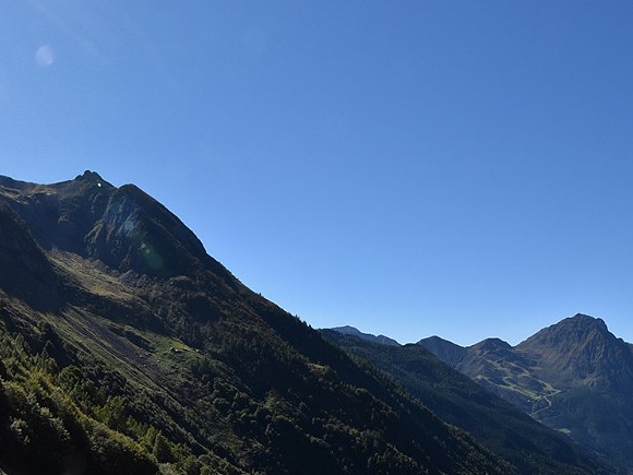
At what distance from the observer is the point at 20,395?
75.1m

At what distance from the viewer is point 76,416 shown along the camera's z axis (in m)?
83.3

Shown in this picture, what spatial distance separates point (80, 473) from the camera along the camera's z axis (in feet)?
214

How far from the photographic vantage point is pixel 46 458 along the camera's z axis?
65.4m
